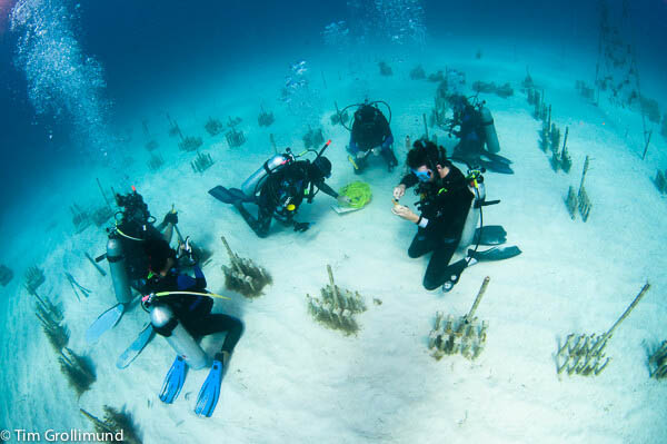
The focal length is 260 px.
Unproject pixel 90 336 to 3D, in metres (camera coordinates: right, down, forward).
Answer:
(-5.00, 2.36, 5.44)

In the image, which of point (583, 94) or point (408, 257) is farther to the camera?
point (583, 94)

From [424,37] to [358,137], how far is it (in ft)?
125

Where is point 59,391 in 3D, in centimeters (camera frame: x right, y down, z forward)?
(-535, 330, 515)

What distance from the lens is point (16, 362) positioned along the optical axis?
6.15m

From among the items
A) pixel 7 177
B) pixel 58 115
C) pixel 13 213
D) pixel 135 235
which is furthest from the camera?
pixel 58 115

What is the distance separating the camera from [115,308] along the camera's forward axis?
18.6 ft

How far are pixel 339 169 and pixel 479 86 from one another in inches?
423

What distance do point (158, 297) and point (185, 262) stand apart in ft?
9.49

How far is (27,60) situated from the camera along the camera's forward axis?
2156 centimetres

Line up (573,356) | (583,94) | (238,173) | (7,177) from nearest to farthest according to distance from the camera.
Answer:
1. (573,356)
2. (238,173)
3. (583,94)
4. (7,177)

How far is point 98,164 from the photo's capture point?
68.2ft

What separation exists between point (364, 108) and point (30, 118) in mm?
83854

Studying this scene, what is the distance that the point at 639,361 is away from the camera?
3.60m

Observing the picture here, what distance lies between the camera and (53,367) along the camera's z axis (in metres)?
5.59

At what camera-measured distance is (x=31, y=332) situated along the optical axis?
22.1ft

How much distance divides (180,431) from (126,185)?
14862mm

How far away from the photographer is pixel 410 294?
15.2 feet

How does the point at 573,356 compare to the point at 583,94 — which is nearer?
the point at 573,356

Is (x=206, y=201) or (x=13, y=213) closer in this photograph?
(x=206, y=201)

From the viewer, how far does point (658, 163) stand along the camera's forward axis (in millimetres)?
8977

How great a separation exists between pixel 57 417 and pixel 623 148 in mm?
16521

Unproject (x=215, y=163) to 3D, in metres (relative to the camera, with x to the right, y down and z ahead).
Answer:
(-4.67, -2.33, 10.43)
